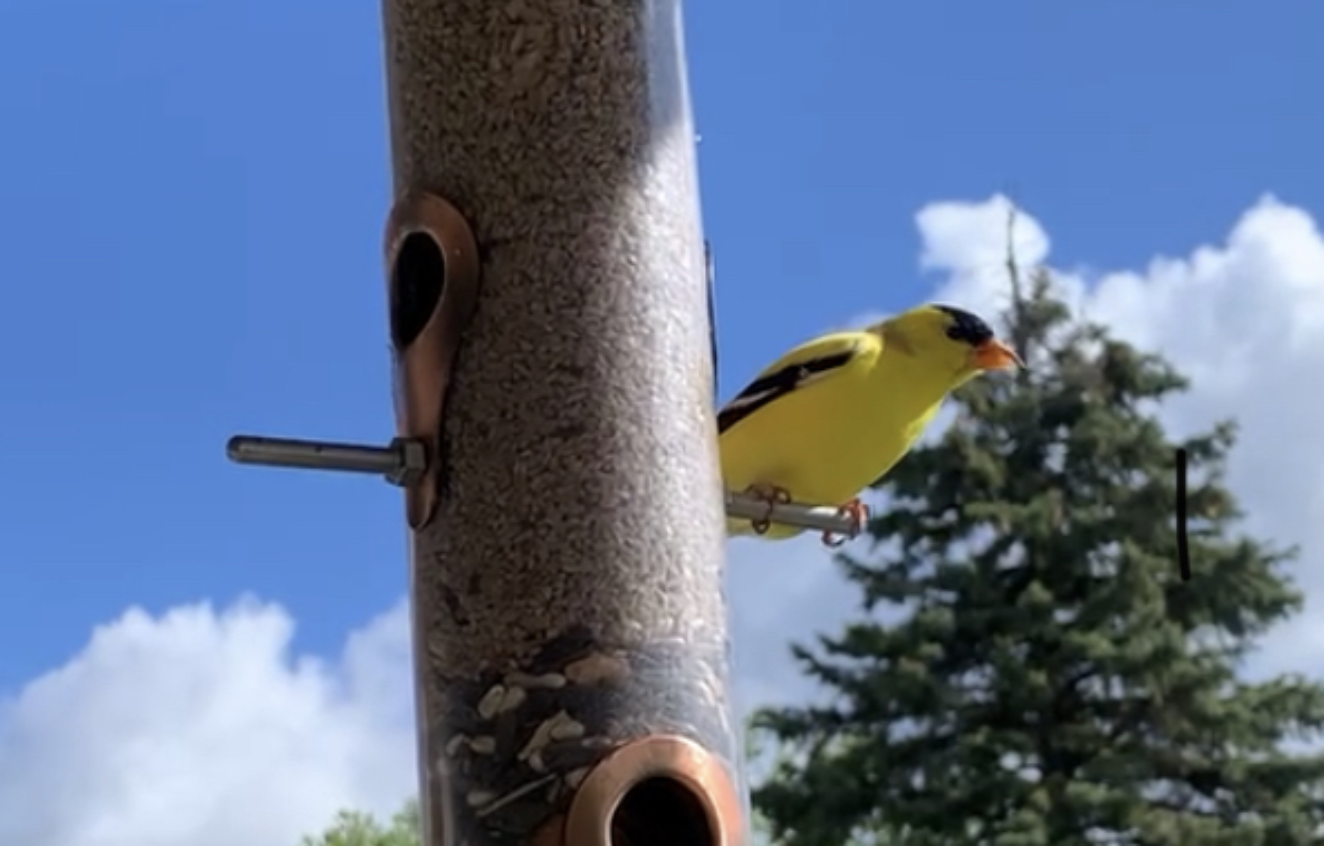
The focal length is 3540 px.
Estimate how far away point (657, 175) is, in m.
0.710
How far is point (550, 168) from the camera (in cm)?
69.6
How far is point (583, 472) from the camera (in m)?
0.674
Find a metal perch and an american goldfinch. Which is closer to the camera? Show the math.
Metal perch: at (414, 463), depth ≈ 68.5 cm
American goldfinch: at (849, 409), depth ≈ 90.2 cm
Depths: 68.5 < 90.2
Closer to the camera: metal perch
